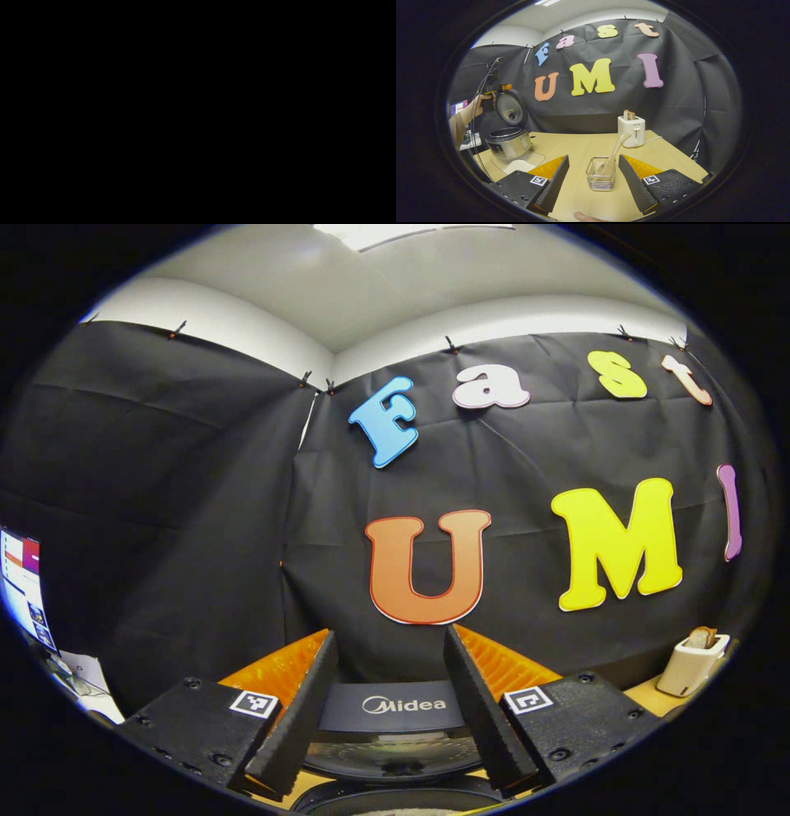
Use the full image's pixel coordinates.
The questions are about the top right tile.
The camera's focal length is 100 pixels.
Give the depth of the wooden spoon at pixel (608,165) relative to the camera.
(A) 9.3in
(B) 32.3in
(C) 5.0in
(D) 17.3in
A

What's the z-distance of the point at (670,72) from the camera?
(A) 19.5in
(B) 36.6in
A

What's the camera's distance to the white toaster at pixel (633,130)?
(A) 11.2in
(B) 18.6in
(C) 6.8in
B

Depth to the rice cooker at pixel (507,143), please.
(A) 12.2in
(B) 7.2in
A

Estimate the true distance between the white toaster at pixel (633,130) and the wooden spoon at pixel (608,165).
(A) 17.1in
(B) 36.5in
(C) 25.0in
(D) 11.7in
D

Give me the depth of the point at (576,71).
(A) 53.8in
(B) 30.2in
B

